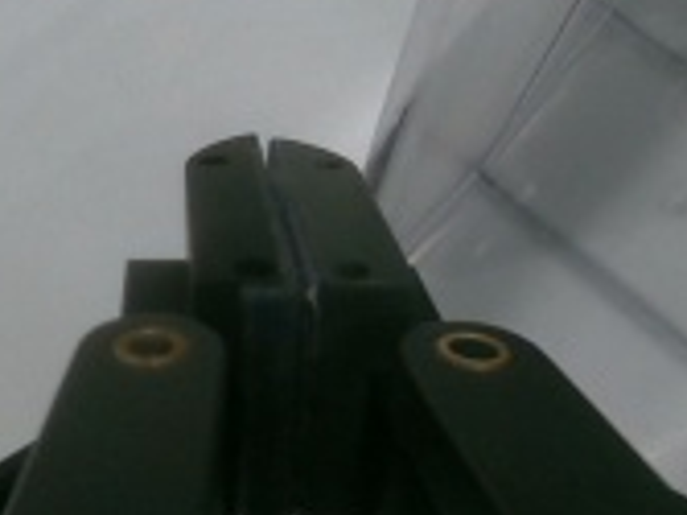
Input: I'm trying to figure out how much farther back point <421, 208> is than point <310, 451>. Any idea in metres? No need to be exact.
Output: Along the optical axis, point <421, 208> is offset behind point <310, 451> by 0.07 m.
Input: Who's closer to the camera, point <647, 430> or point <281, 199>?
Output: In the comparison between point <647, 430> and point <281, 199>, the closer to the camera is point <281, 199>.
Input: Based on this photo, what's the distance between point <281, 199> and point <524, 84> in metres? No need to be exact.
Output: The real-world distance between point <281, 199> and point <524, 84> is approximately 0.08 m.
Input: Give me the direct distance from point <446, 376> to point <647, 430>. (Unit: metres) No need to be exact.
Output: From point <446, 376> to point <647, 430> it is 0.08 m.
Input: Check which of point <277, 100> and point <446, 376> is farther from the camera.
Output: As for point <277, 100> and point <446, 376>, the farther away is point <277, 100>.
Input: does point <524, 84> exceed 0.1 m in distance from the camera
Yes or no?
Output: Yes
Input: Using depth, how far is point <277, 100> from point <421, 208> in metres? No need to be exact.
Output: Point <277, 100> and point <421, 208> are 0.03 m apart.
